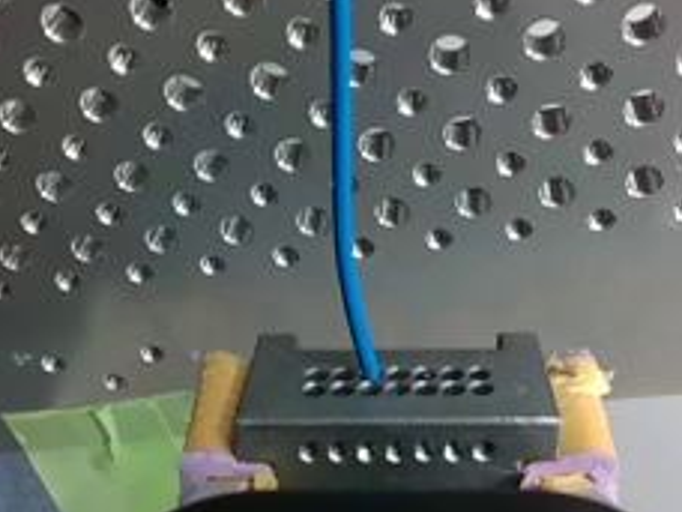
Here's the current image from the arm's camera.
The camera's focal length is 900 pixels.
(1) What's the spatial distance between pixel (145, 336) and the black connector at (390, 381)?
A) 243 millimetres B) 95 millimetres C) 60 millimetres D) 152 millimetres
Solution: D
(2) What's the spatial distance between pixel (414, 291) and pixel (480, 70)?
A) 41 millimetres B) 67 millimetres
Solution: B
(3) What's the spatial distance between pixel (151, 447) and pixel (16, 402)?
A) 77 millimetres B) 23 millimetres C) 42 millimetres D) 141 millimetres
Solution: C
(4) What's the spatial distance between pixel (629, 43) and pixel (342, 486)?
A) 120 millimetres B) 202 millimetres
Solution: A
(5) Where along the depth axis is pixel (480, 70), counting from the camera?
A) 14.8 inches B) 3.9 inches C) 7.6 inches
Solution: C
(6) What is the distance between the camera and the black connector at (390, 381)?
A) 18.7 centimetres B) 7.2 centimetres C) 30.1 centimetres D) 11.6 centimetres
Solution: D
